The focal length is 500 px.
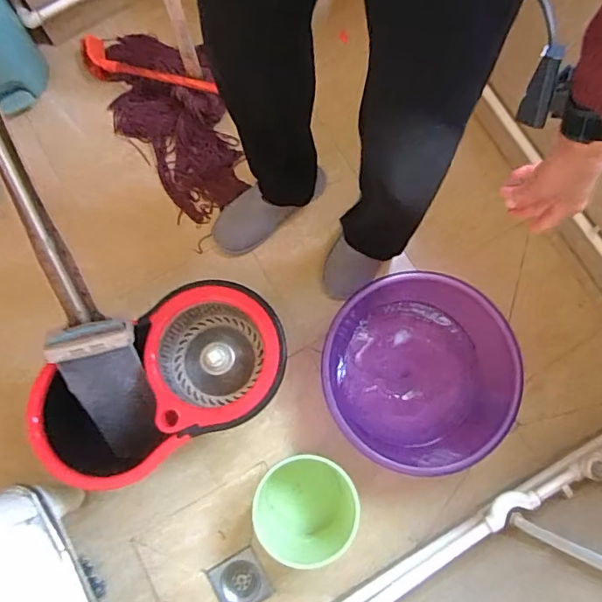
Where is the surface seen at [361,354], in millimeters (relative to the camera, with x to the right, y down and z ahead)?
(125, 111, 1034)

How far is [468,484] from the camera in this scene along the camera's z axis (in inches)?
40.36

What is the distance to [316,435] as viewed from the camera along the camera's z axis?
1027 millimetres

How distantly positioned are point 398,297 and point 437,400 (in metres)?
0.241

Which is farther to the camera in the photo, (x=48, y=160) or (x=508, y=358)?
(x=48, y=160)

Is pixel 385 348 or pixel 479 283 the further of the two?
pixel 479 283

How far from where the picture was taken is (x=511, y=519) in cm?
82.0

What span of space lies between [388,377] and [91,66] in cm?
92.9

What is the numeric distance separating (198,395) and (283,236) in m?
0.395

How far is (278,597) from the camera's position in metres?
0.949

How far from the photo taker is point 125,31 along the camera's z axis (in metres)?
1.179

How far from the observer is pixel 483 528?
82.4cm

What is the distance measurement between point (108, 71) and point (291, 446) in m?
0.904

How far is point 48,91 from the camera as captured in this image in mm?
1147

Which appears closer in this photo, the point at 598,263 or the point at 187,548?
the point at 187,548

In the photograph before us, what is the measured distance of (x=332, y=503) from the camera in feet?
3.213

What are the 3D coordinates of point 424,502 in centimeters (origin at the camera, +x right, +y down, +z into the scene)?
(25.0, 40.7, 101.2)

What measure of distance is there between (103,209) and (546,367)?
1047mm

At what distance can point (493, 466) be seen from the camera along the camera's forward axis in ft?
3.423

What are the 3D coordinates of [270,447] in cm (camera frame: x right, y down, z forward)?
(-6.1, 29.6, 101.3)

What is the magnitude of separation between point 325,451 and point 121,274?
57.5 centimetres
